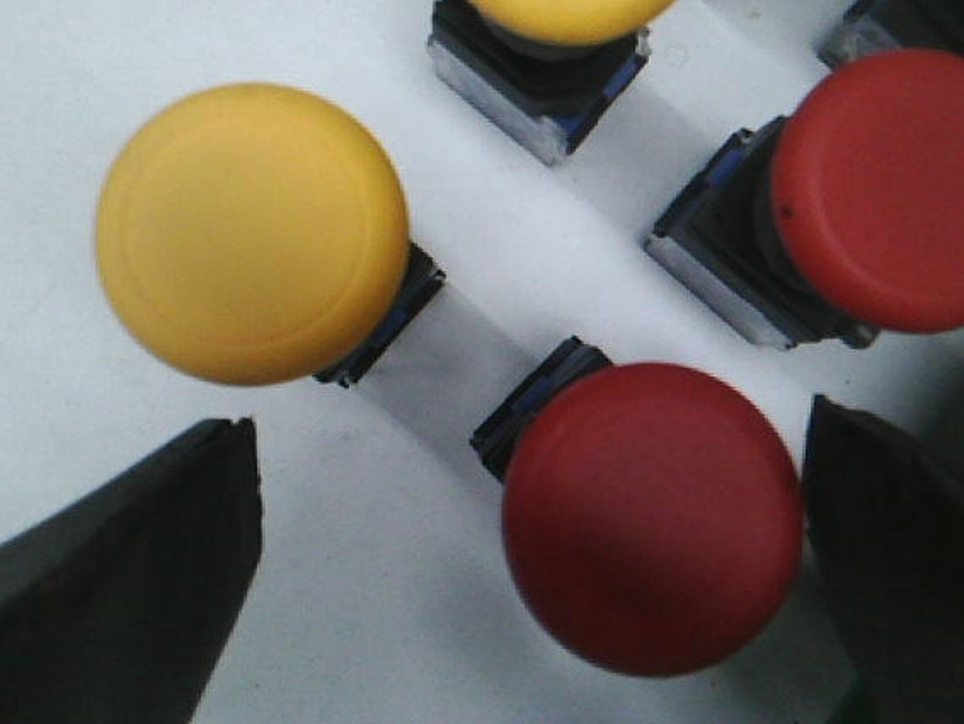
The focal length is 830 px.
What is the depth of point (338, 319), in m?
0.103
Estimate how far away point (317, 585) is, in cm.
17.1
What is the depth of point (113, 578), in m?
0.073
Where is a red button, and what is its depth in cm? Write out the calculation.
Location: (653, 503)
Opposite edges: (652, 365), (652, 675)
Span in pixels = 675 - 365 = 310 px
True span: about 3.8 cm
Depth = focal length * true span / span in pixels = 830 * 3.8 / 310 = 10.2 cm
